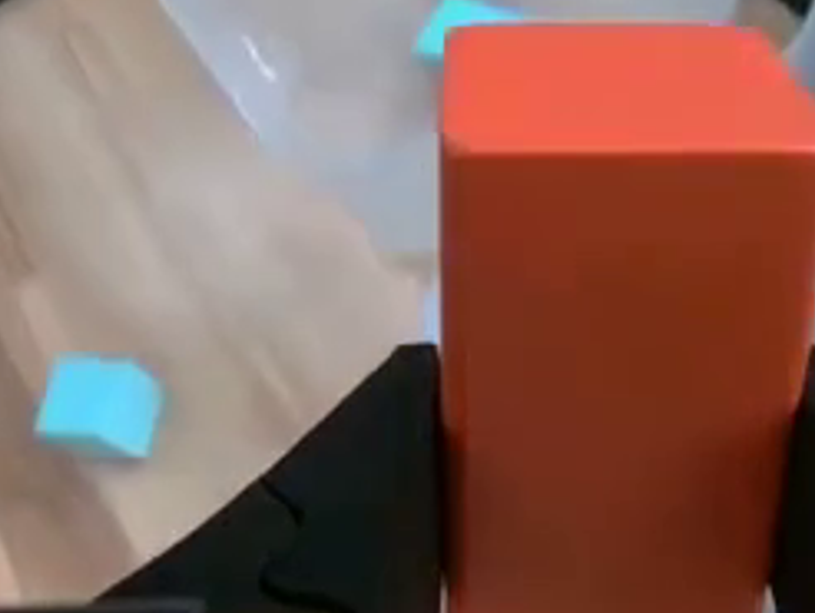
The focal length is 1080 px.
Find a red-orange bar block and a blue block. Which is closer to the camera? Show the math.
Red-orange bar block: pixel (637, 134), depth ≈ 8.0 cm
Blue block: pixel (97, 415), depth ≈ 39.2 cm
Comparison: 8.0 < 39.2
Answer: red-orange bar block
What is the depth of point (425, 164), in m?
0.453
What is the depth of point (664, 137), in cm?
7.9
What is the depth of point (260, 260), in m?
0.446
